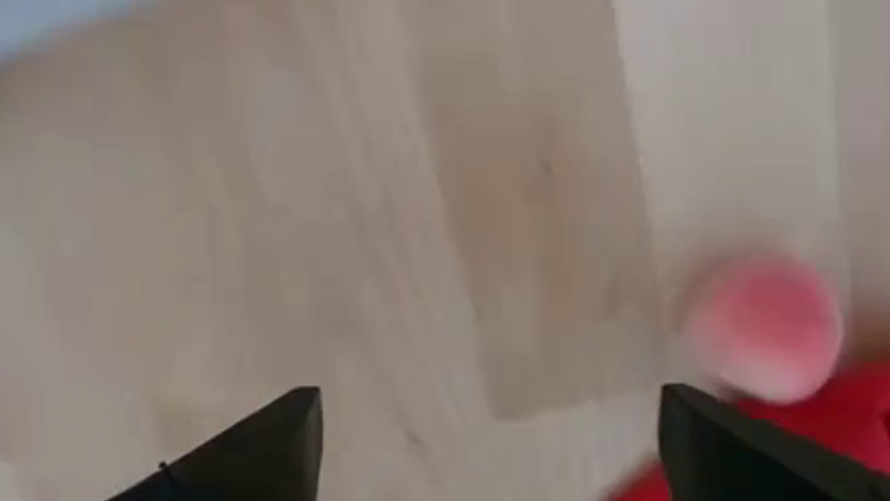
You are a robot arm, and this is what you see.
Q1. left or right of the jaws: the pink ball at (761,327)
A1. Right

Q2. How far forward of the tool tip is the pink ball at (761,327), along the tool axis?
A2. 4.2 centimeters

